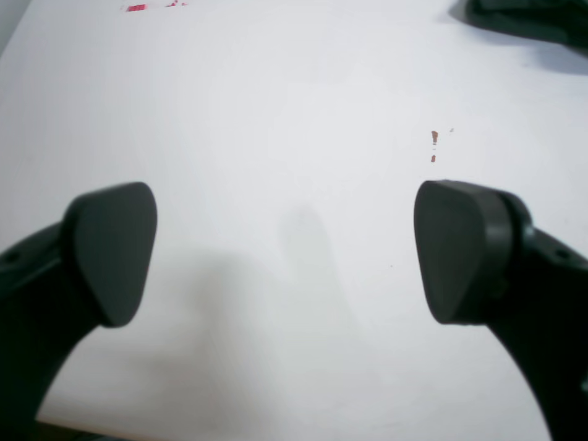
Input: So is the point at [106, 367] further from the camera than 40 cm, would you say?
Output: No.
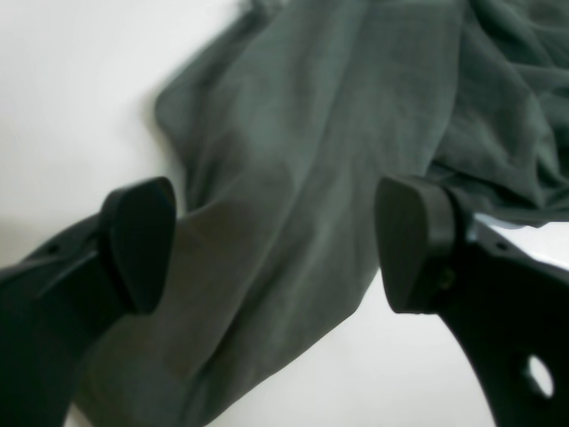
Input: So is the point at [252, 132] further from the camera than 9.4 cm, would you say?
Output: Yes.
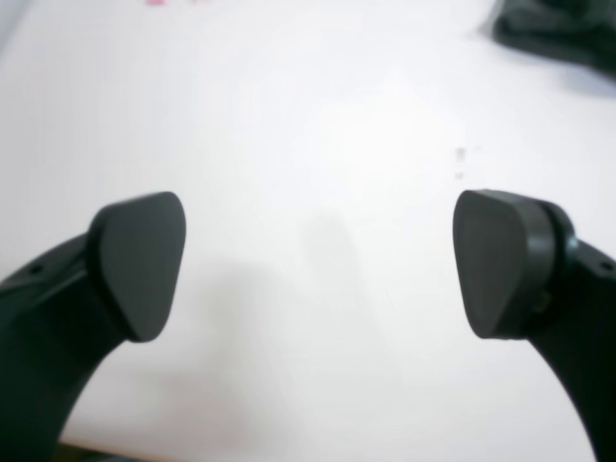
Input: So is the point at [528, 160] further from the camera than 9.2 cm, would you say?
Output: Yes.
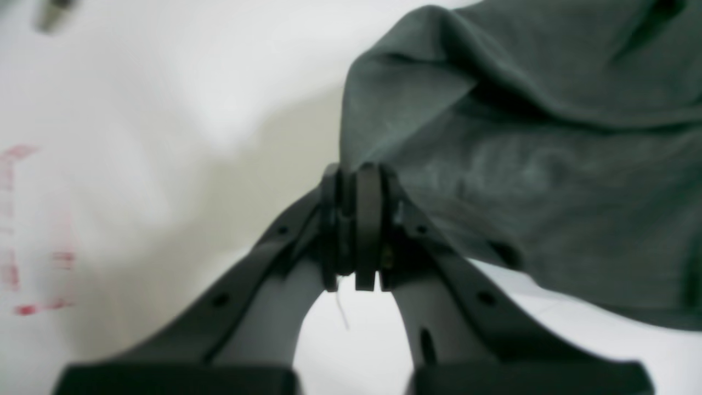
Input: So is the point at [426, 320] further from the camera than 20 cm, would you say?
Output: No.
